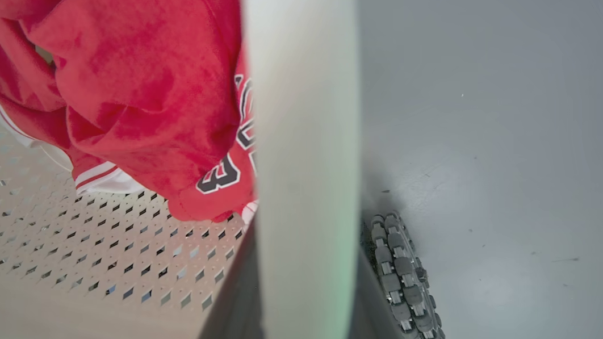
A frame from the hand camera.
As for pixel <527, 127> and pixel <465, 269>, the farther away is pixel <465, 269>.
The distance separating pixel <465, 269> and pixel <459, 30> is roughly 38.6 centimeters.
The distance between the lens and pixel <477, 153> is 41.7 centimeters.
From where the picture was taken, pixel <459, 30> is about 37.1 centimeters away.
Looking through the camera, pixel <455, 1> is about 36.1 centimeters away.
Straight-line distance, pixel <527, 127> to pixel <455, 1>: 20.3 centimeters.
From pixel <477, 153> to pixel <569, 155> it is 12.8 centimeters.
